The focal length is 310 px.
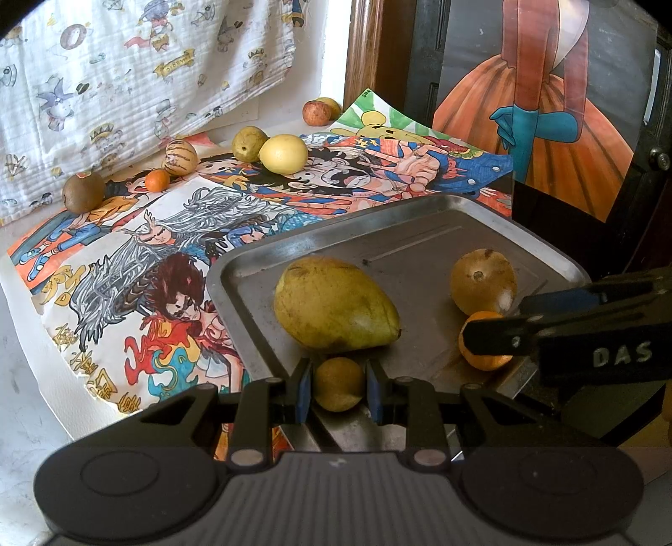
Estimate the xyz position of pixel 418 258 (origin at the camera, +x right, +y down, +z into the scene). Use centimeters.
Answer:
(6.9, -2.9, 26.5)

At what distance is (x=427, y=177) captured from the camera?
1.334 feet

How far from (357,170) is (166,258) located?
0.290 m

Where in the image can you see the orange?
(483, 360)

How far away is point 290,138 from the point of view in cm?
36.3

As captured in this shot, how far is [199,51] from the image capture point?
0.327m

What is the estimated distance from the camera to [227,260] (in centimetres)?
22.5

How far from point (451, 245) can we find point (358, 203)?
11.3 centimetres

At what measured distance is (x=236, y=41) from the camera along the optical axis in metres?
0.386

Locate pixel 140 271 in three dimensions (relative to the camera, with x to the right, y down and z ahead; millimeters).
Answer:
(-162, -16, 217)

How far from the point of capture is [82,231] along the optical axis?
0.851 ft

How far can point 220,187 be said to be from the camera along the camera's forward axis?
338 millimetres

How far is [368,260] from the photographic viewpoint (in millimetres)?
257

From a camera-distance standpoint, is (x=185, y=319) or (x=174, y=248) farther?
(x=174, y=248)

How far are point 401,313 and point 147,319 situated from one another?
17.5 cm

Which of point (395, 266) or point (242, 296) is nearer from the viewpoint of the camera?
point (242, 296)

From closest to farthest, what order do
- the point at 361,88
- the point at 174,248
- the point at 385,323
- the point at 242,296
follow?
1. the point at 385,323
2. the point at 242,296
3. the point at 174,248
4. the point at 361,88

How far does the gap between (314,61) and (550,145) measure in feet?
2.146
